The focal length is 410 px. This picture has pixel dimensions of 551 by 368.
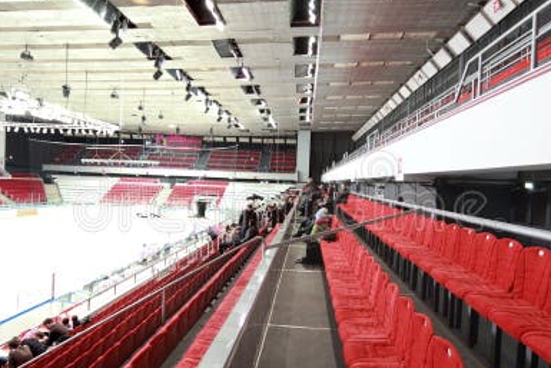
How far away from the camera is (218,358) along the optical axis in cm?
169

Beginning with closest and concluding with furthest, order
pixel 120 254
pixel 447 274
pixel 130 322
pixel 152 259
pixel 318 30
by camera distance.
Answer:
pixel 447 274, pixel 130 322, pixel 318 30, pixel 152 259, pixel 120 254

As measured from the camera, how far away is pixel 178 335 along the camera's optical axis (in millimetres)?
4157

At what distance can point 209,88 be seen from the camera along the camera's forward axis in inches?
490

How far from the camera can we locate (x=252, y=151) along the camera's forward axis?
29.0m

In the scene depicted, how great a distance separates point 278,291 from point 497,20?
5.43 meters

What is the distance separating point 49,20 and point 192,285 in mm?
5315

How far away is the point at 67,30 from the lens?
7914 millimetres

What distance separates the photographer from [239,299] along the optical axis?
241 cm

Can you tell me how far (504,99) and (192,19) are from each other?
5307 millimetres

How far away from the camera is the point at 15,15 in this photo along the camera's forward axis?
23.5ft

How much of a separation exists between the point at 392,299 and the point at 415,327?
514 millimetres

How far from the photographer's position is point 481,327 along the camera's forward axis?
3.14 metres

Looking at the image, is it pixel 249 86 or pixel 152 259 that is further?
pixel 249 86

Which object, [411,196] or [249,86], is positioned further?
[249,86]

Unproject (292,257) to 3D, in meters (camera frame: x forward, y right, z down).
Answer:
(7.21, 0.33, 1.30)

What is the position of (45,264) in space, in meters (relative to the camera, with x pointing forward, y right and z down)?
(10.11, -5.57, 1.96)

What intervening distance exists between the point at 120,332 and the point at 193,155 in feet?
85.0

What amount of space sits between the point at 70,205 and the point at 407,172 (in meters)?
24.4

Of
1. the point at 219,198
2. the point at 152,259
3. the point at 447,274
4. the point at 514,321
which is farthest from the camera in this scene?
the point at 219,198

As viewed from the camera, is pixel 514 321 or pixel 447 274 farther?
pixel 447 274

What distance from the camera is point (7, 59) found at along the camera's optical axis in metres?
10.2

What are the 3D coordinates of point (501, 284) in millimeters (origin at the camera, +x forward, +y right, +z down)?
(2863, 1637, 724)
